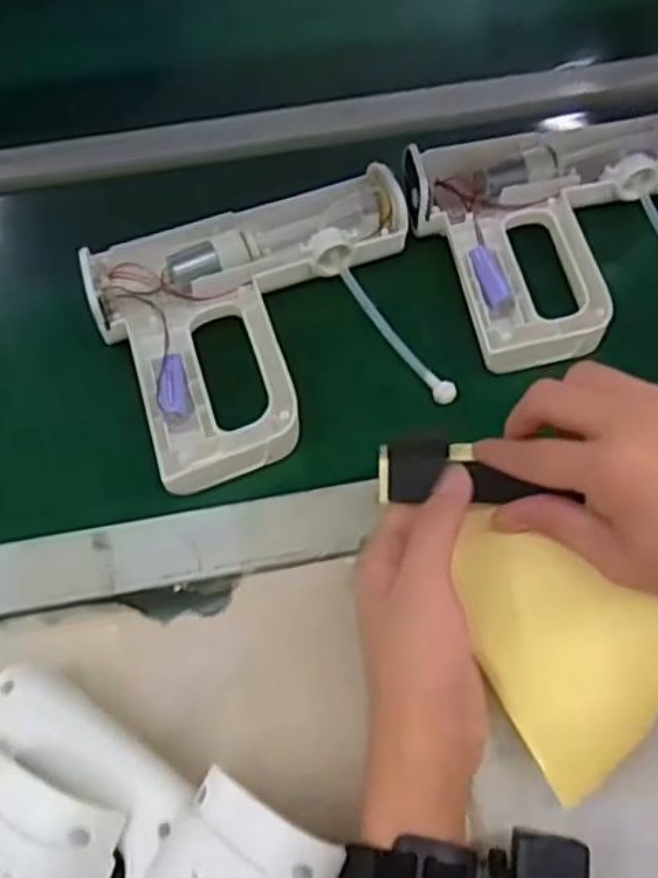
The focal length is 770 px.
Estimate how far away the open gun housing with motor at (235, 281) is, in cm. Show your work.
Endpoints: (91, 313), (409, 219)
True size ≈ 20.8 cm
Size in pixels = √((409 − 91)² + (313 − 219)²) = 332 px
Distance = focal length × true size / size in pixels = 770 × 20.8 / 332 = 48.2 cm
